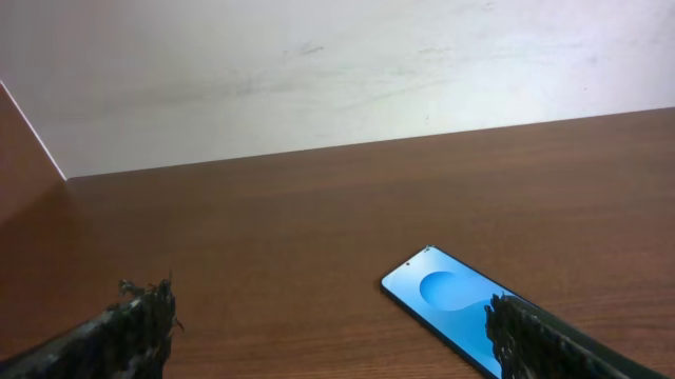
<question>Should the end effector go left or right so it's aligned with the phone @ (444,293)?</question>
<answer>Right.</answer>
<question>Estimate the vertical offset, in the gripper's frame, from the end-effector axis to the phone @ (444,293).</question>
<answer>Down by 14.4 cm.</answer>
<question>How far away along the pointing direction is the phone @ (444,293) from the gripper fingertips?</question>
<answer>Roughly 16.2 cm.</answer>
